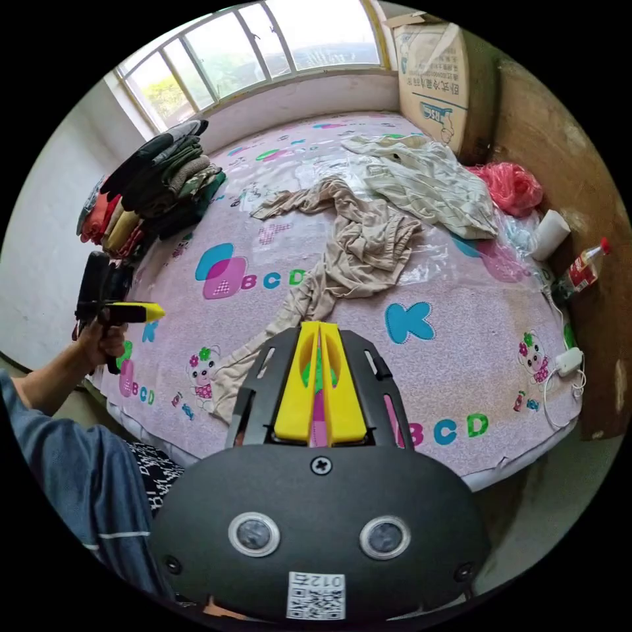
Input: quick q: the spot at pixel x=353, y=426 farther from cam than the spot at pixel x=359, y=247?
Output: No.
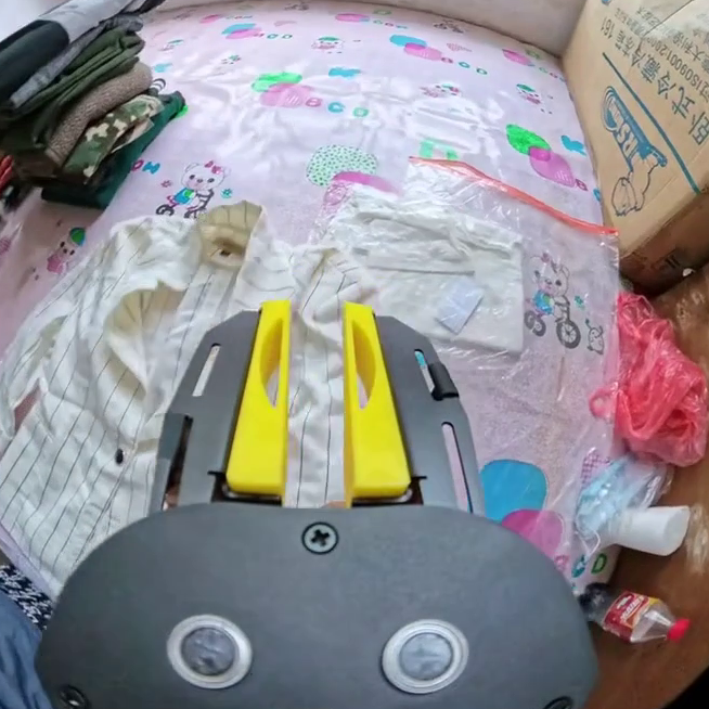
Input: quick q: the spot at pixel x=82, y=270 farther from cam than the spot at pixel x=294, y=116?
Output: No.
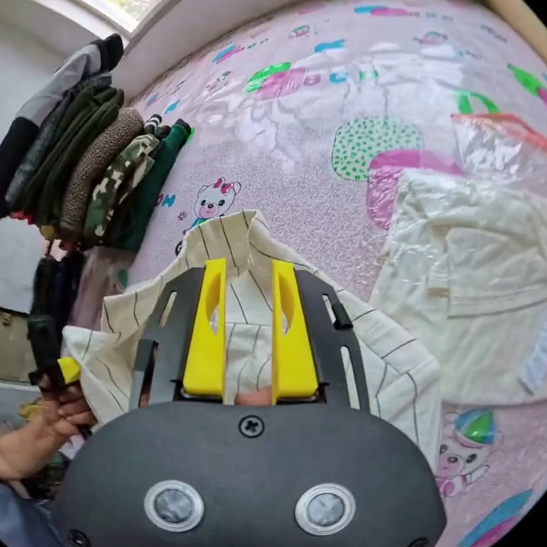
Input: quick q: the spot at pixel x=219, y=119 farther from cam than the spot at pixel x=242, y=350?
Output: Yes.
